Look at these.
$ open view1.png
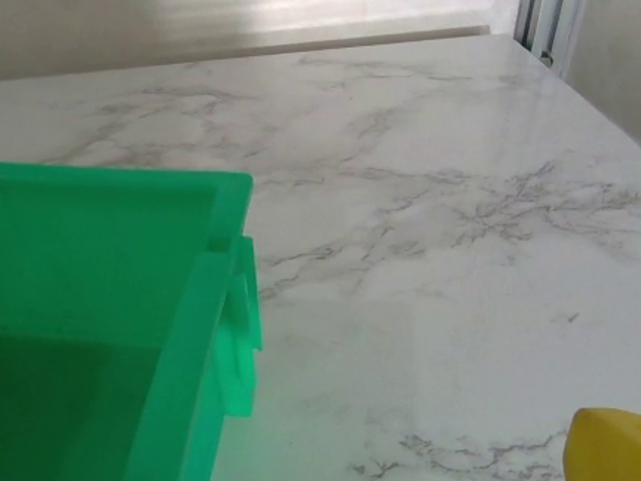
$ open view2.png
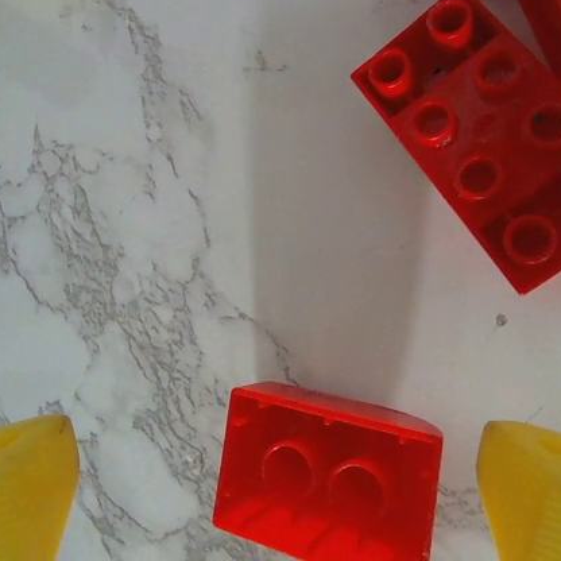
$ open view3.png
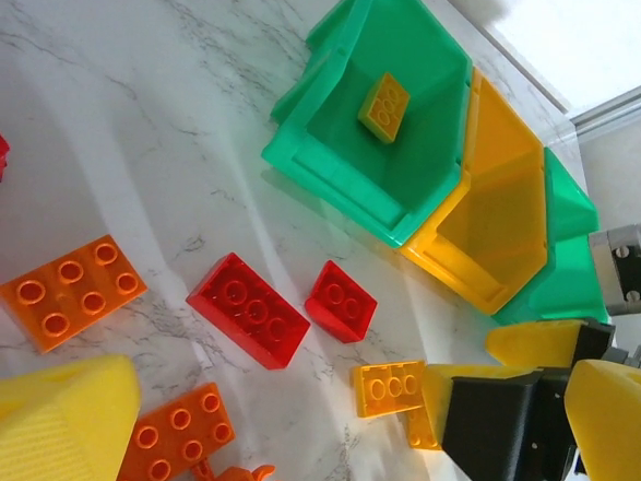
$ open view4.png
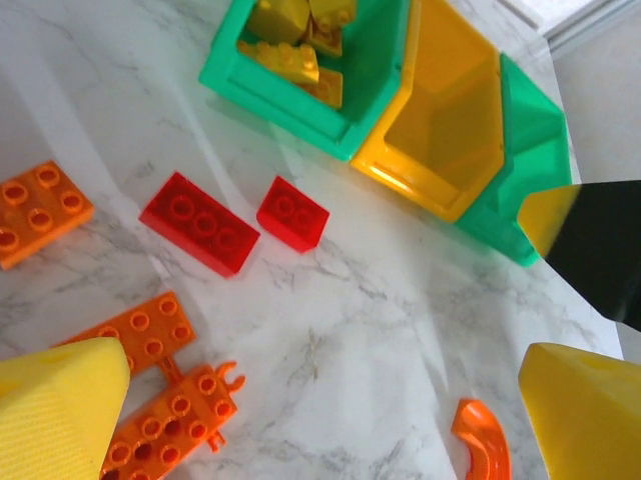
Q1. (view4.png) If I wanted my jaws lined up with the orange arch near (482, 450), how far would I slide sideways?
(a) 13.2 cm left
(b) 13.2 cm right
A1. b

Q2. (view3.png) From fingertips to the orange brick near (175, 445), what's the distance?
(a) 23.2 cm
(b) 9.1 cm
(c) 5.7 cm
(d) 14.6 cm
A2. d

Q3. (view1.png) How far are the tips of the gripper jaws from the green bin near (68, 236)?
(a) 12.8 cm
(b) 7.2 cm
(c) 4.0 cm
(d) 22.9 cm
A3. a

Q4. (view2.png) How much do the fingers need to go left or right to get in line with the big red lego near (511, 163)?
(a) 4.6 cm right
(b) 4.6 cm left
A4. a

